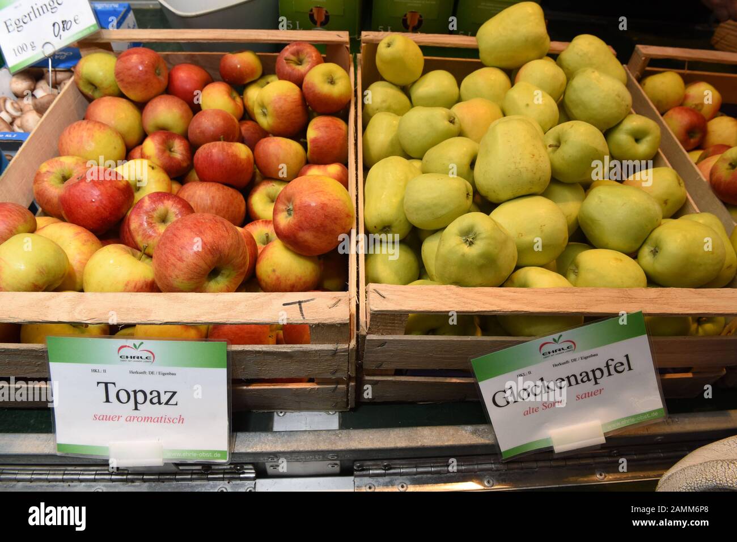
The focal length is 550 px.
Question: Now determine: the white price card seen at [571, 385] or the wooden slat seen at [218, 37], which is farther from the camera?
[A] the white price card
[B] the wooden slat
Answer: [B] the wooden slat

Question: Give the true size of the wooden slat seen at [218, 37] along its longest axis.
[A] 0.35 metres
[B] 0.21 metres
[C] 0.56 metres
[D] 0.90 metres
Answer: [A] 0.35 metres

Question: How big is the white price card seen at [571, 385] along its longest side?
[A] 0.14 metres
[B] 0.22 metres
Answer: [A] 0.14 metres

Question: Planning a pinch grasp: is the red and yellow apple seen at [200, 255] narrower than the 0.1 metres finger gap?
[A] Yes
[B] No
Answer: [A] Yes

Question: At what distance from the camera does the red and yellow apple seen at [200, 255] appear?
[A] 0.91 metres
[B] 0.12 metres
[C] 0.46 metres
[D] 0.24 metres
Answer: [C] 0.46 metres

